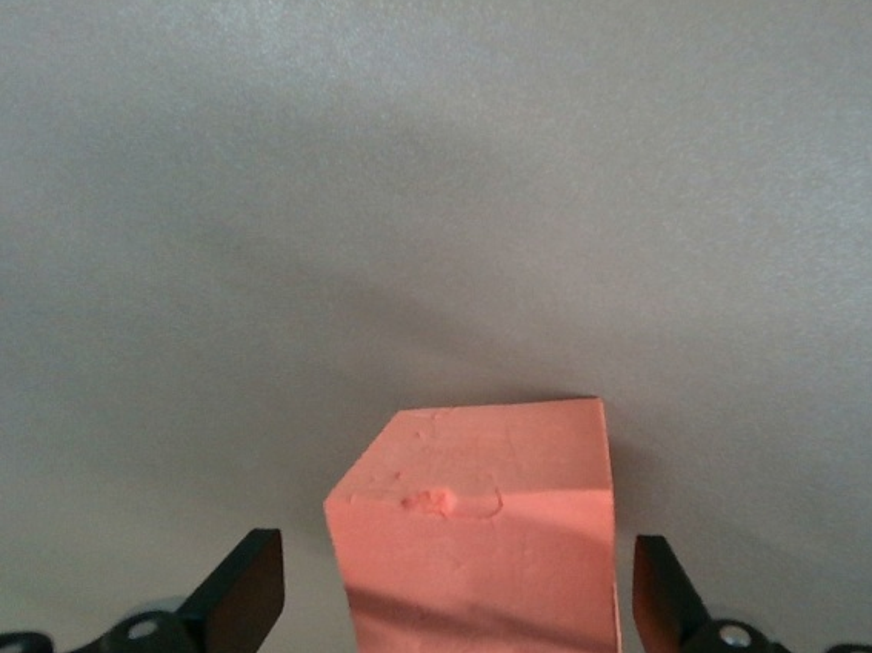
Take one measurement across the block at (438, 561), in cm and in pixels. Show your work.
Actual size ~ 5.8 cm
Opposite edges: (340, 568), (613, 550)
Size in the image = sqrt((613 - 340)**2 + (568 - 550)**2) = 274 px
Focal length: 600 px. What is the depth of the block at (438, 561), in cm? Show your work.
Depth = focal length * actual size / size in the image = 600 * 5.8 / 274 = 12.7 cm
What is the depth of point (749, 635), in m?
0.104
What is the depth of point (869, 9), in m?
0.139
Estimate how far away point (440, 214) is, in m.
0.165
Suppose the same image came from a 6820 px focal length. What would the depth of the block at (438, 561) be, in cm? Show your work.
Depth = focal length * actual size / size in the image = 6820 * 5.8 / 274 = 144.4 cm
